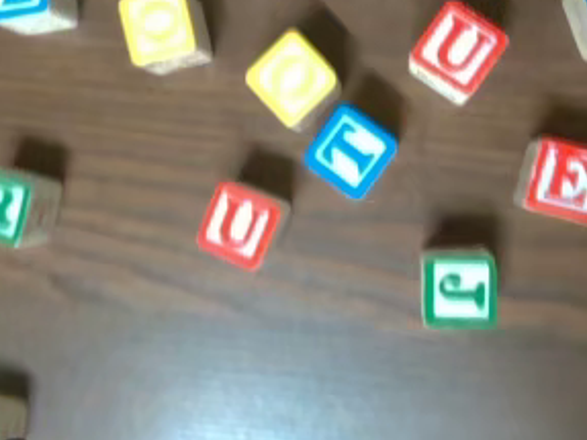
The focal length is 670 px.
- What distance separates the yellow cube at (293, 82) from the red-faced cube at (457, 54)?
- Around 6.9 cm
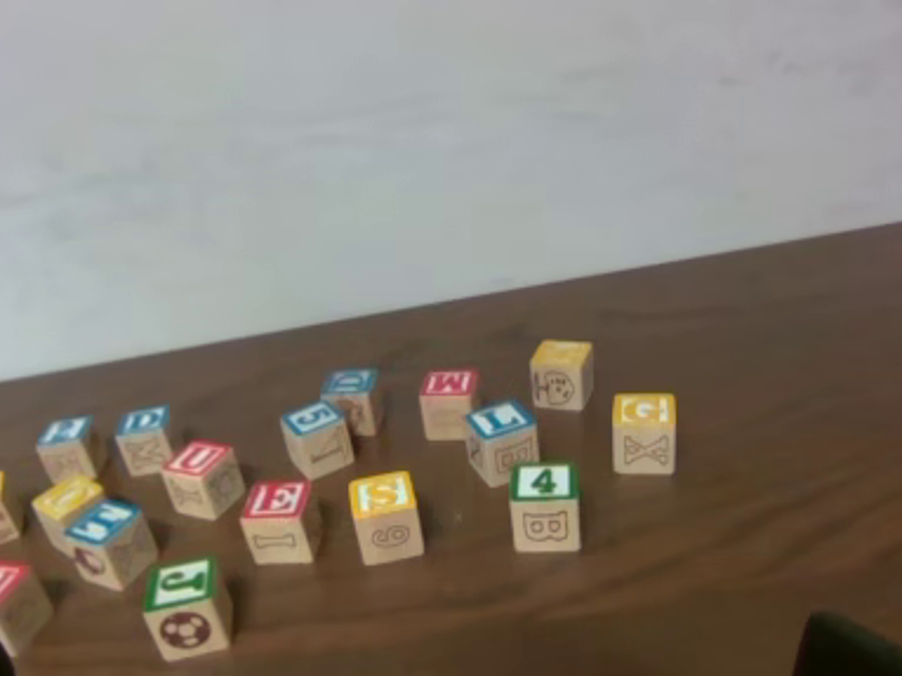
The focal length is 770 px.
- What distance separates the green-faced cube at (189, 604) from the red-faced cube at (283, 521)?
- Around 6.1 cm
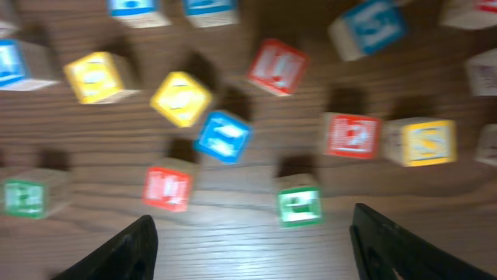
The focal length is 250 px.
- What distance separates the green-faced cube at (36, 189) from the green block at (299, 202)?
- Around 20.1 cm
